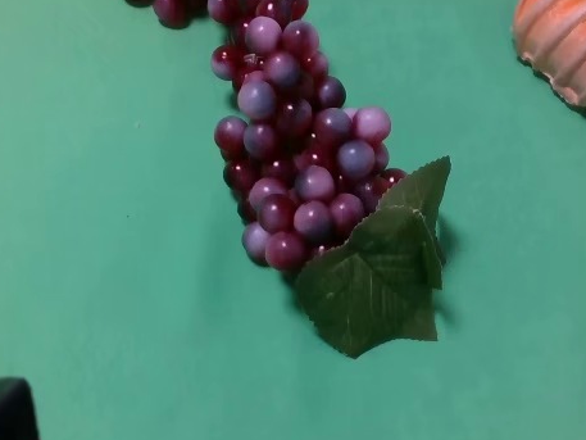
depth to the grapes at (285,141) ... 38.4 centimetres
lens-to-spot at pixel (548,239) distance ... 41.7 centimetres
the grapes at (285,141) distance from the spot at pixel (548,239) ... 15.1 centimetres
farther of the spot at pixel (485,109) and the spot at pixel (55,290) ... the spot at pixel (485,109)
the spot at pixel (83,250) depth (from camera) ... 38.4 centimetres
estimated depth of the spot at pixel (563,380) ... 37.6 centimetres
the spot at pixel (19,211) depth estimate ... 39.2 centimetres
